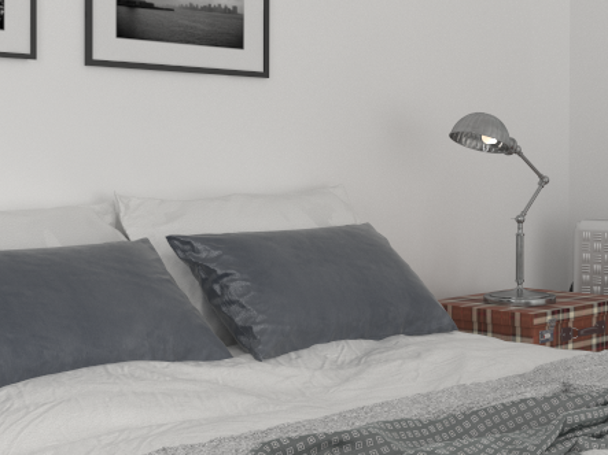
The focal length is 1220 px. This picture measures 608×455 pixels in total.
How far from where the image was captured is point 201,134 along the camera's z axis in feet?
13.2

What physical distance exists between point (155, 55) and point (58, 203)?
1.86 feet

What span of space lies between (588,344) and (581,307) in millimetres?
153

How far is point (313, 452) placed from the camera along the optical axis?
206 centimetres

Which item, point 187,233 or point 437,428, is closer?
point 437,428

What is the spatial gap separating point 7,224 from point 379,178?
5.67 ft

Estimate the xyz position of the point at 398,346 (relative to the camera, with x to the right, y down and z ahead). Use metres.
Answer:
(0.28, 0.34, 3.54)

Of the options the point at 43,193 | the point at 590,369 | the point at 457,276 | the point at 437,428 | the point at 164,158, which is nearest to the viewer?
the point at 437,428

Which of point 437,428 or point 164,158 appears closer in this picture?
point 437,428

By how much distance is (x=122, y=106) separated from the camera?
3797 mm

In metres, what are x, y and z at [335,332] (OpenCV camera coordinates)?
(0.09, 0.30, 3.49)

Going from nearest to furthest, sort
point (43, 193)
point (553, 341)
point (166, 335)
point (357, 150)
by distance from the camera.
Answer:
1. point (166, 335)
2. point (43, 193)
3. point (553, 341)
4. point (357, 150)

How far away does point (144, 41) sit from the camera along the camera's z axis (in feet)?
12.6

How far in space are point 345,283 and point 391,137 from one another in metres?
1.22

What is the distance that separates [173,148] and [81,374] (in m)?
1.22

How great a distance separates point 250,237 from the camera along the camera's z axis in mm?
3561

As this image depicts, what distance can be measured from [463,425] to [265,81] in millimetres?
2090

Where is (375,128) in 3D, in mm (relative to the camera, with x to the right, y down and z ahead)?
(269, -375, 4586)

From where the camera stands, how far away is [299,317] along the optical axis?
339cm

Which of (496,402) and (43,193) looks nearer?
(496,402)

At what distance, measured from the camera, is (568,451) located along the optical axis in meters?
2.29

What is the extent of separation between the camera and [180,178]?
3.96 meters

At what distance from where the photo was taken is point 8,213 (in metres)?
3.30
